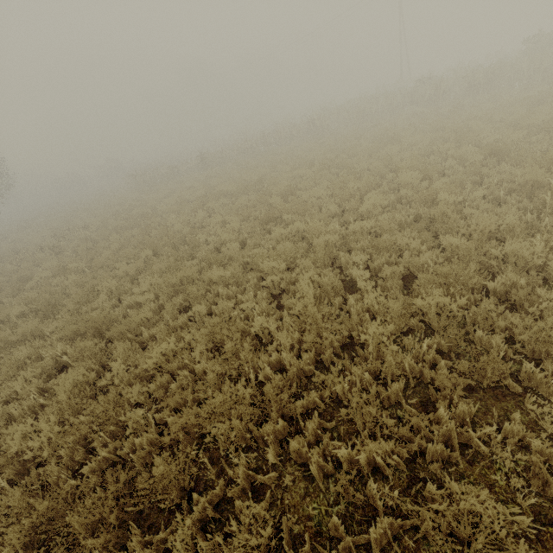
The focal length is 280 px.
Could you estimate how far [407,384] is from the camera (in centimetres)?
367

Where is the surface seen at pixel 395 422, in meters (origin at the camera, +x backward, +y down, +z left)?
(-3.28, 1.74, -1.41)

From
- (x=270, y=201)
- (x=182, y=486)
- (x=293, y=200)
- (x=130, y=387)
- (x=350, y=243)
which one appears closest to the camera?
(x=182, y=486)

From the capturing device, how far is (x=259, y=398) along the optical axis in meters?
3.72

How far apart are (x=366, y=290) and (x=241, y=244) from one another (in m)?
4.80

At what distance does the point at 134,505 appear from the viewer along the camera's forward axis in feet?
11.0

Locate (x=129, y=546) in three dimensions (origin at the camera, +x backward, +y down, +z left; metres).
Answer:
(-2.75, 2.68, 1.46)

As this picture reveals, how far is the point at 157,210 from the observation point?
1631 centimetres

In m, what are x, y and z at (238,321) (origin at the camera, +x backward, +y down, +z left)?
(-4.94, 0.81, 0.67)

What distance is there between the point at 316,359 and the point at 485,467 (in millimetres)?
2277

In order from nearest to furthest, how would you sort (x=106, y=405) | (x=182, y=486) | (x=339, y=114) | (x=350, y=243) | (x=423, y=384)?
(x=182, y=486) < (x=423, y=384) < (x=106, y=405) < (x=350, y=243) < (x=339, y=114)

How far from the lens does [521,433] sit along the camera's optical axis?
2.80 metres

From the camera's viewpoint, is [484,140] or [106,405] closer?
[106,405]

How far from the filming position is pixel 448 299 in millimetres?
3840

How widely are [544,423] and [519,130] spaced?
11264mm

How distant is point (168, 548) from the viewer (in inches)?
115

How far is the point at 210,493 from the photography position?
3.01 meters

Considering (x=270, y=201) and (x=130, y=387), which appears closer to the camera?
(x=130, y=387)

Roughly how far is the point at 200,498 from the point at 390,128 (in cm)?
1805

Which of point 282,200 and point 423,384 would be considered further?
point 282,200

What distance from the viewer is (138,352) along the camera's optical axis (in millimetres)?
5488
